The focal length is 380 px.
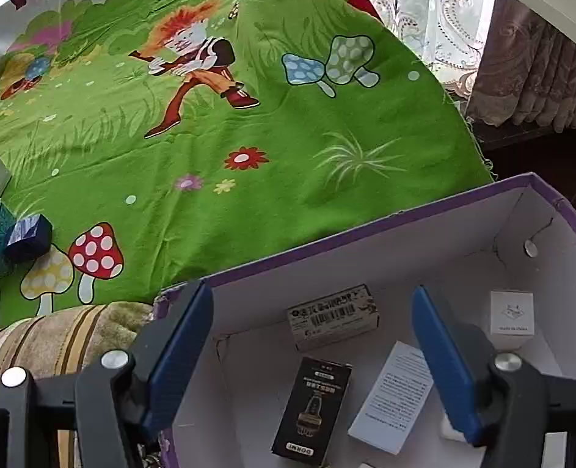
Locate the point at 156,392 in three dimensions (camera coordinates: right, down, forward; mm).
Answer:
(-30, 36, 76)

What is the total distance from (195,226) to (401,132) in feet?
0.591

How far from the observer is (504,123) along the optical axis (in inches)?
37.00

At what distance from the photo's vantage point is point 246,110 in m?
0.343

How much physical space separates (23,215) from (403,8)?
76.8 cm

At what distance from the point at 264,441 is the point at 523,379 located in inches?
10.49

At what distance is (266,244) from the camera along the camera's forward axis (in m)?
0.258

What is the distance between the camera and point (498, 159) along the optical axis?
971 mm

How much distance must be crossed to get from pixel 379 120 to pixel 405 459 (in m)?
0.283

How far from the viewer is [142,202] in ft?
0.985

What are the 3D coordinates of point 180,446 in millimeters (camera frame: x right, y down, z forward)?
(-67, 132, 200)

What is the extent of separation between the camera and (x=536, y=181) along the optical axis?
24.3cm

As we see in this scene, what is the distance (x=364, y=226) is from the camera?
245 mm

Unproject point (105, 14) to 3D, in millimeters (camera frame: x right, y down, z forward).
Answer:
(-311, -348, 492)

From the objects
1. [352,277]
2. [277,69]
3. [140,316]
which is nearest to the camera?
[140,316]

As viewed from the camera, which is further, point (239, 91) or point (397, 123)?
point (239, 91)

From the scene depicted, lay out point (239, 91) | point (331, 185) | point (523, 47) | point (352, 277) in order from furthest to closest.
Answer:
point (523, 47) > point (239, 91) > point (352, 277) > point (331, 185)

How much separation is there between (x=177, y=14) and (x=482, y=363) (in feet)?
1.835

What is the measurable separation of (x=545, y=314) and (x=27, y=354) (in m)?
0.398

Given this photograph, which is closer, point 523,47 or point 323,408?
point 323,408

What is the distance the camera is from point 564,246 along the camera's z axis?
0.787 feet

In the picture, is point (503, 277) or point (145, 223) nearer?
point (145, 223)

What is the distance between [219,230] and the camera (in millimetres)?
265
